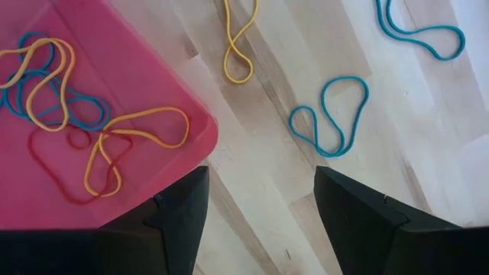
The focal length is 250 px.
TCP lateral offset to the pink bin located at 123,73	0.119 meters left
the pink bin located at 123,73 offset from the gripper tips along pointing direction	0.133 meters
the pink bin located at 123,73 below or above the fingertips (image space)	above
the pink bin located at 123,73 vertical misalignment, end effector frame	0.031 meters up
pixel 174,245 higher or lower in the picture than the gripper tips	lower
